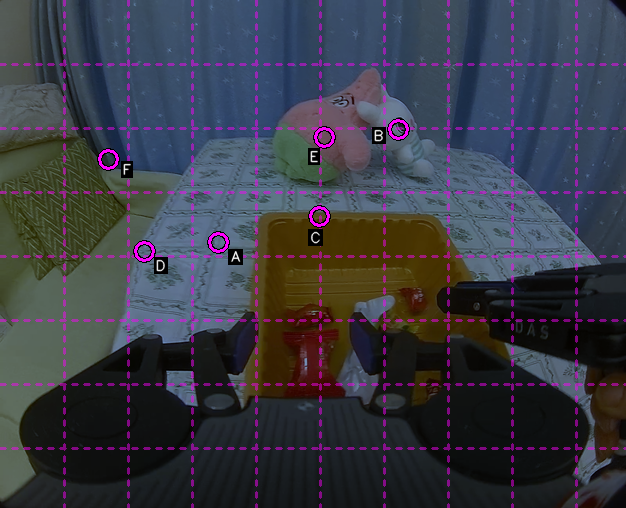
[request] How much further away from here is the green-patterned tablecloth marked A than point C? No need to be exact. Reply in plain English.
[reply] 6 centimeters.
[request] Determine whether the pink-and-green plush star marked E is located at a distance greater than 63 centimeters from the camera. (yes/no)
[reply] No.
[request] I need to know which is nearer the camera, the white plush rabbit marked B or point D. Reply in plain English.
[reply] Point D.
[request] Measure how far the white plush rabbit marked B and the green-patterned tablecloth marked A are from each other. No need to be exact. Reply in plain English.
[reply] Estimated: 36 centimeters.
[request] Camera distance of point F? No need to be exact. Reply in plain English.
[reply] 101 centimeters.
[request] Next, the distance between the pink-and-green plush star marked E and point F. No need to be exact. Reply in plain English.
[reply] Best guess: 108 centimeters.
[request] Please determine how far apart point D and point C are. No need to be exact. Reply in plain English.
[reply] About 24 centimeters apart.
